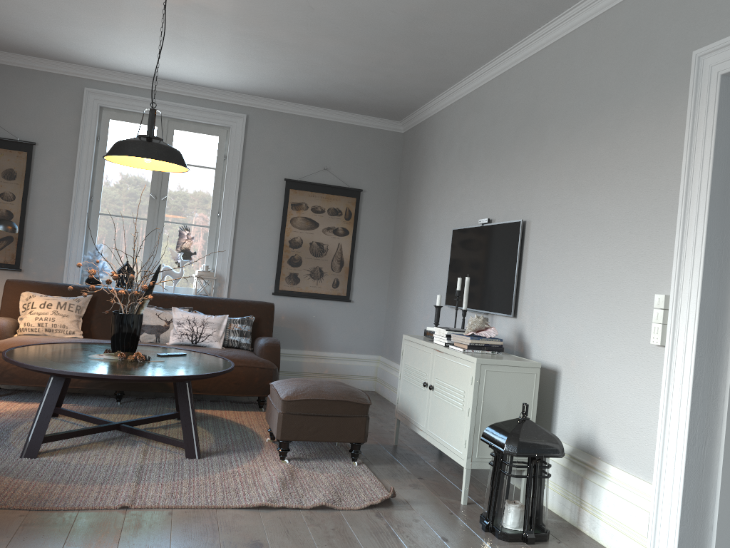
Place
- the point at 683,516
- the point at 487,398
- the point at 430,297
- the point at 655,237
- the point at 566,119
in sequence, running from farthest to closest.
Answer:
the point at 430,297, the point at 566,119, the point at 487,398, the point at 655,237, the point at 683,516

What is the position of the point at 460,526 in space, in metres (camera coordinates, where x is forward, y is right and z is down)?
(2.94, 0.44, 1.20)

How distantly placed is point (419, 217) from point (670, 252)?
10.5 ft

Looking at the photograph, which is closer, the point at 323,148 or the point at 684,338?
the point at 684,338

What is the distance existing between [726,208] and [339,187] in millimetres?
4122

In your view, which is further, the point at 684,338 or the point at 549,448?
the point at 549,448

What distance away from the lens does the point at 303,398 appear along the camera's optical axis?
3.59 metres

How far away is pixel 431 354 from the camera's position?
3.83 metres

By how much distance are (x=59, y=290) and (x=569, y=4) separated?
13.9 feet

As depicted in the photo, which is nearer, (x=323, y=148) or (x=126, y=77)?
(x=126, y=77)

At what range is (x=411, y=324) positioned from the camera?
5701 mm

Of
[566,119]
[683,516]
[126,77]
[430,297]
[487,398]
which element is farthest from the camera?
[126,77]

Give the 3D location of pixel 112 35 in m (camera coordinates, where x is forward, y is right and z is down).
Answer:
(4.75, -1.90, -1.76)

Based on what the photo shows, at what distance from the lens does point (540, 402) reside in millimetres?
3581

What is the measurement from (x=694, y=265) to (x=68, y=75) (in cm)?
531

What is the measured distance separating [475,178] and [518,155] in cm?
62

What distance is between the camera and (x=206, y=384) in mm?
4676

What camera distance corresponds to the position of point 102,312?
5.14m

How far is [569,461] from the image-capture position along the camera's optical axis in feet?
10.6

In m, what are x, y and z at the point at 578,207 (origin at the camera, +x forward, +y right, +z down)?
(3.42, 1.16, -0.33)

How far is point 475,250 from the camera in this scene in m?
4.50

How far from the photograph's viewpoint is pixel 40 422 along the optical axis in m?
3.30

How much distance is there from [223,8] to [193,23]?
40 cm
